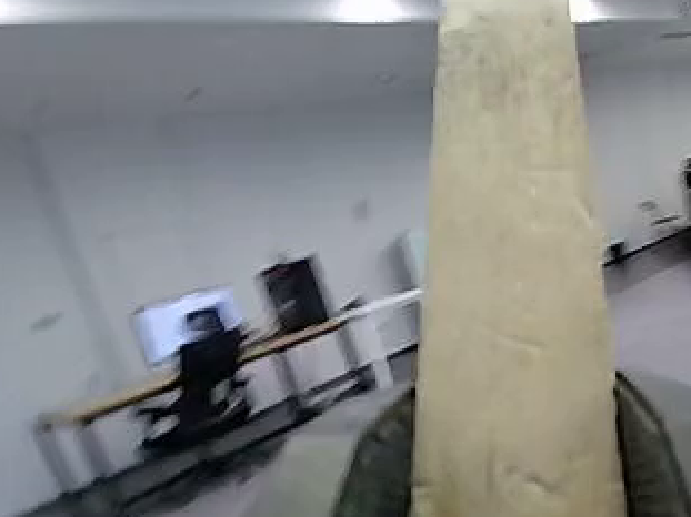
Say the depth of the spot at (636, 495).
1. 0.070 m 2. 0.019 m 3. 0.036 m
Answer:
1.
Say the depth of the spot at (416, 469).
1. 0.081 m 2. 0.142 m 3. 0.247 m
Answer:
1.
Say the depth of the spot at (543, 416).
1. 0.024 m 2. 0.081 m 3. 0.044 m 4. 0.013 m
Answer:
2.
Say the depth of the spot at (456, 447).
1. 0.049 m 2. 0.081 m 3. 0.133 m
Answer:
2.
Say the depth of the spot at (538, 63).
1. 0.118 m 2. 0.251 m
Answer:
1.
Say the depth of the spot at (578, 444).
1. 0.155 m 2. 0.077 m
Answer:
2.
